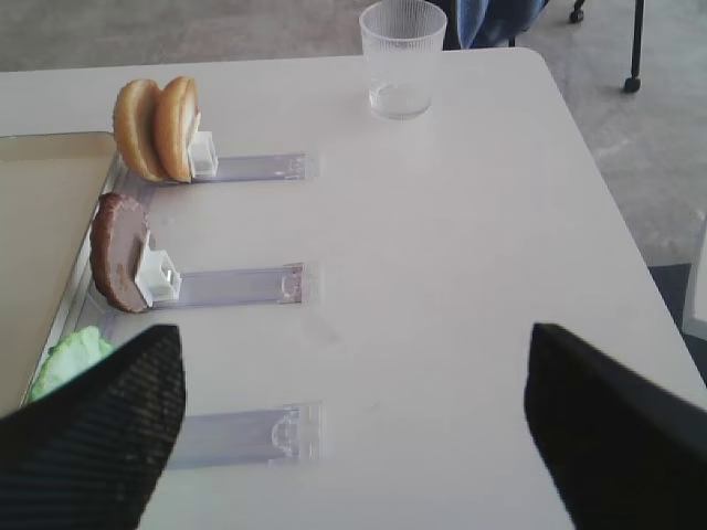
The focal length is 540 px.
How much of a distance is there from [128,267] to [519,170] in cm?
36.6

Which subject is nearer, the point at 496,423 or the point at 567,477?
the point at 567,477

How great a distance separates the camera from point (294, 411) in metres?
0.38

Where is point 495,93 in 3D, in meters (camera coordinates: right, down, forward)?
(0.159, -0.177, 0.621)

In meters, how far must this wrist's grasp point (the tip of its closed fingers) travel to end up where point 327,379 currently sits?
0.28

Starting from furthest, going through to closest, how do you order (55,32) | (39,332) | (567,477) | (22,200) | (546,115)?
1. (55,32)
2. (546,115)
3. (22,200)
4. (39,332)
5. (567,477)

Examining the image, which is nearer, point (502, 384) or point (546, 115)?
point (502, 384)

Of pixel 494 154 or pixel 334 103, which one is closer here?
pixel 494 154

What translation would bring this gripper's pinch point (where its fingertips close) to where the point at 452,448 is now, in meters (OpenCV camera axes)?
(0.064, 0.108, 0.235)

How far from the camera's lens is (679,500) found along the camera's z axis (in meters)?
0.07

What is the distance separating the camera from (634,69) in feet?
6.34

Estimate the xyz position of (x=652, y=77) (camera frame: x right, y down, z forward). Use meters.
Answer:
(1.081, -0.621, 1.990)

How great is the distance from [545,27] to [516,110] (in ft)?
6.36

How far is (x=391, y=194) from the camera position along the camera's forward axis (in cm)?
51.7

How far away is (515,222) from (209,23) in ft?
7.87

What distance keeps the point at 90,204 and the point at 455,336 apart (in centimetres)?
36.6

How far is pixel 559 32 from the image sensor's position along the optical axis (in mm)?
2236

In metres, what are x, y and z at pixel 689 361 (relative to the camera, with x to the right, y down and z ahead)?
(0.241, 0.083, 0.394)

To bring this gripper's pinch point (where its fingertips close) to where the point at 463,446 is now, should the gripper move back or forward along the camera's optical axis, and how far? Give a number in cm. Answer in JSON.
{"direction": "forward", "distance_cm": 23.6}

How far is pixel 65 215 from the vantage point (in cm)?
51.2

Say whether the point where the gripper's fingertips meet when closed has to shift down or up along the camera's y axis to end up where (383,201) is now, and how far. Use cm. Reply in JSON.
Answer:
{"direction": "up", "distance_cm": 6.9}

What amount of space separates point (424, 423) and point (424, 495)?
46 millimetres

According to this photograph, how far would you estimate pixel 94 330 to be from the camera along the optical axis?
1.141 ft

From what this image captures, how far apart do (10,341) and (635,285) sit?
0.49m

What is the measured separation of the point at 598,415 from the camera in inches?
3.62

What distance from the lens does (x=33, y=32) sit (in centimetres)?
251.2

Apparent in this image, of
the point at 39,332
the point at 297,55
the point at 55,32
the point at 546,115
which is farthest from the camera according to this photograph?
the point at 55,32
